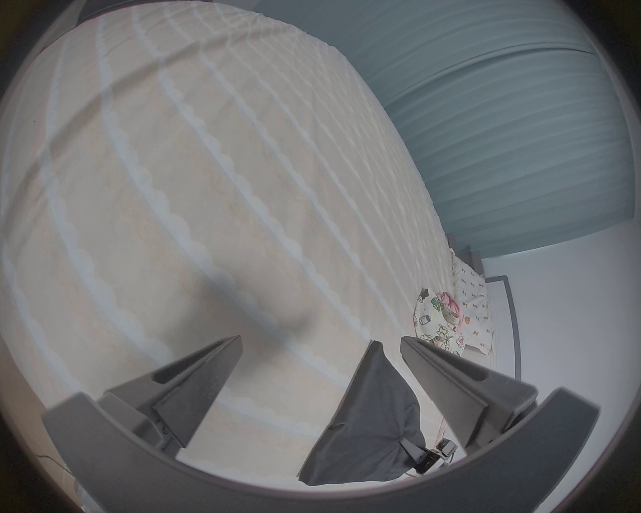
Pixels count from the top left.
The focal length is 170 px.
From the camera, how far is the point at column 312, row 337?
It's 18 cm away.
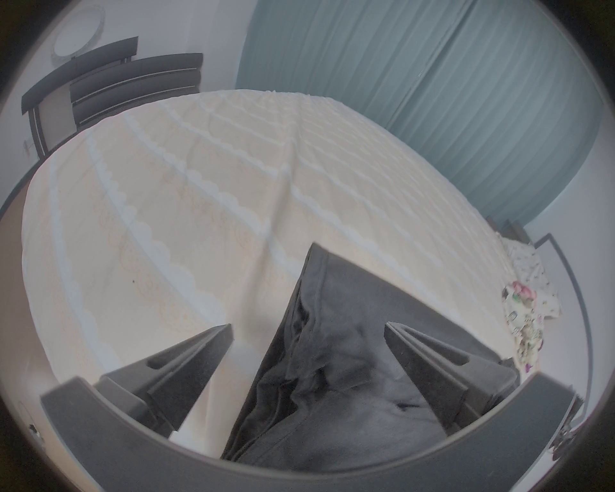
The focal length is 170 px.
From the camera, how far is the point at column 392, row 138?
It's 73 cm away.
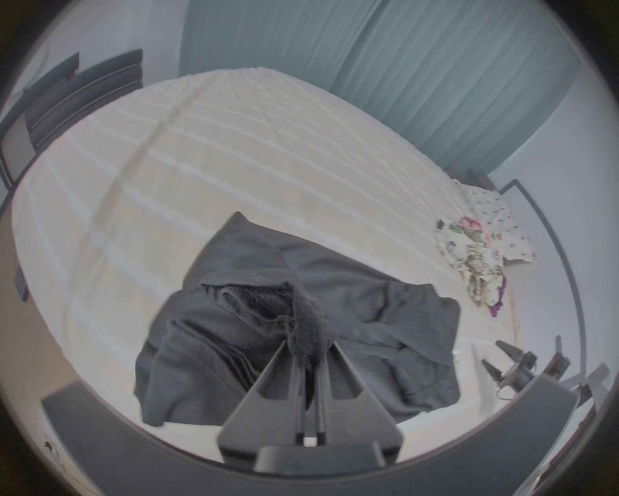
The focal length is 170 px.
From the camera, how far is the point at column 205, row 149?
It's 23 cm away.
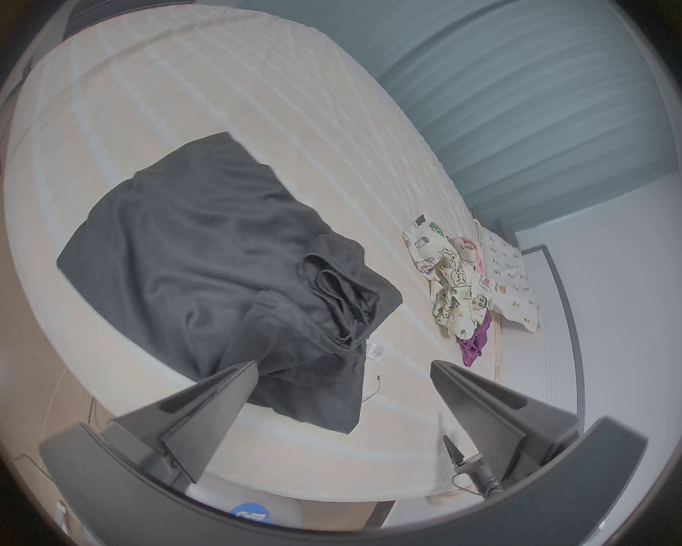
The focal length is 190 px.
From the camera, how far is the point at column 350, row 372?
It's 19 cm away.
